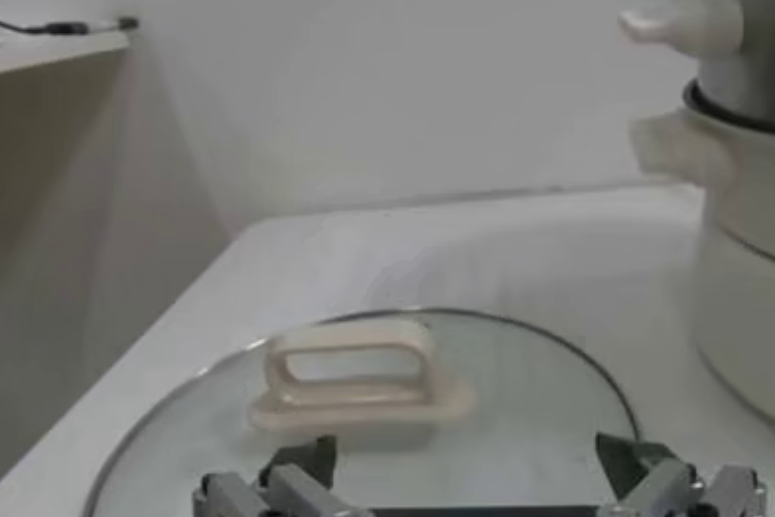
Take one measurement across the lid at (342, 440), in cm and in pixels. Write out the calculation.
Physical span ≈ 28.5 cm
Edges: (86, 502), (610, 377)
Span in the image = √((610 - 86)² + (502 - 377)²) = 539 px
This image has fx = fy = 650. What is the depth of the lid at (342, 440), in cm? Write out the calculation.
Distance = focal length · physical span / span in the image = 650 · 28.5 / 539 = 34.4 cm
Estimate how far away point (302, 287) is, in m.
0.54
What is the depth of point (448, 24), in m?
0.62
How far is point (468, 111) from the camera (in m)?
0.65
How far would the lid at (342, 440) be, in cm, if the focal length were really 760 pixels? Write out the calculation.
Distance = focal length · physical span / span in the image = 760 · 28.5 / 539 = 40.2 cm
